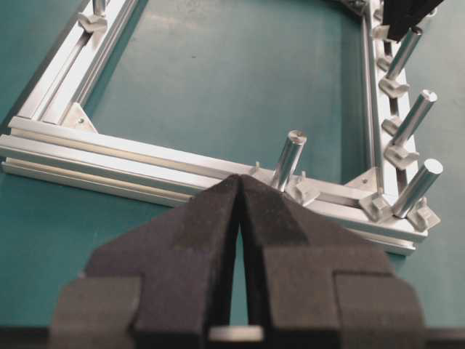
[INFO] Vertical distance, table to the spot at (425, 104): 75 mm.
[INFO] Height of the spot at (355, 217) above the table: 24 mm.
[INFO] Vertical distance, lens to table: 288 mm.
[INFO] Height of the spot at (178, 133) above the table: 0 mm.
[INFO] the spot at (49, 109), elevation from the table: 22 mm.
